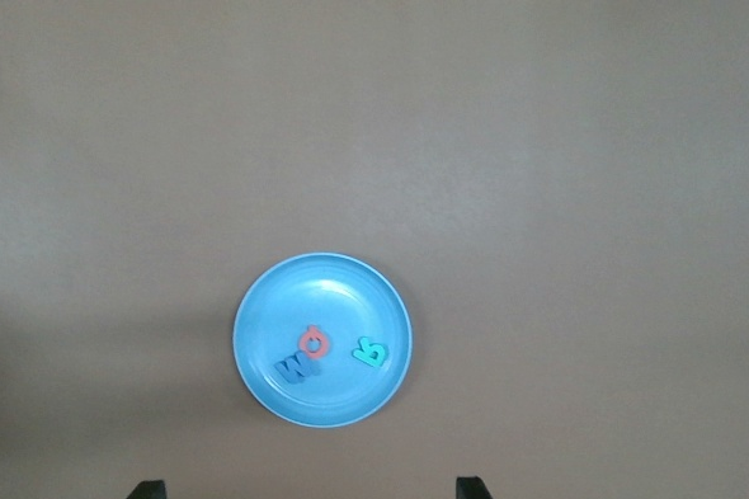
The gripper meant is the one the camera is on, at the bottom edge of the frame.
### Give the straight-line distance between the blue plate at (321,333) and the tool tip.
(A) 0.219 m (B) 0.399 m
B

